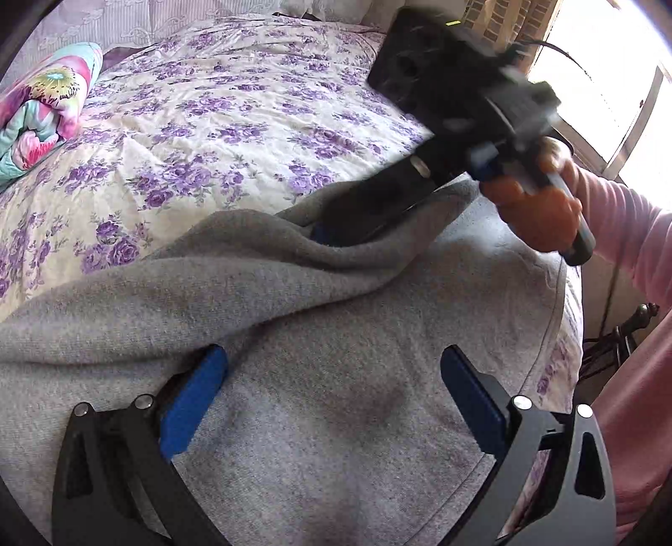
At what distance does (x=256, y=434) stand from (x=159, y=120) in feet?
1.036

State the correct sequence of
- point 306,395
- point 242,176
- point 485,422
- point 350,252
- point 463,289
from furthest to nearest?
1. point 242,176
2. point 463,289
3. point 350,252
4. point 306,395
5. point 485,422

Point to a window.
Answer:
(622,117)

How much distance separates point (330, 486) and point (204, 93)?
0.429 m

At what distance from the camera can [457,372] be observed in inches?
3.64

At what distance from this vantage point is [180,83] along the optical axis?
291 millimetres

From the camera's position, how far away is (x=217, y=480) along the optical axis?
67 mm

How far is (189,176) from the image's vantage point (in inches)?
6.57

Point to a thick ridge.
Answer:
(260, 261)

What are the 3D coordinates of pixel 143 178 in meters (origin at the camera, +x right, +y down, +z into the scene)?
(-0.148, -0.074, 0.150)

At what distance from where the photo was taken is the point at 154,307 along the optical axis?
0.082 m

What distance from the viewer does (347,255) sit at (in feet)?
0.410

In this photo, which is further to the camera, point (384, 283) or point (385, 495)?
point (384, 283)

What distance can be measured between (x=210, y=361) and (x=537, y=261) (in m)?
0.280

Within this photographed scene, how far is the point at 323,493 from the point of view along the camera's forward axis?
0.249 ft

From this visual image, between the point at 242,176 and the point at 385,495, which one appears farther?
the point at 242,176

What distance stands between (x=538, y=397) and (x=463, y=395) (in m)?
0.122

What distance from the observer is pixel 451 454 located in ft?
0.314

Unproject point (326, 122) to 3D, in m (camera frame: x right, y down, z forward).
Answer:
(-0.011, -0.180, 0.274)

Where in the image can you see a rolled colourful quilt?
(36, 112)
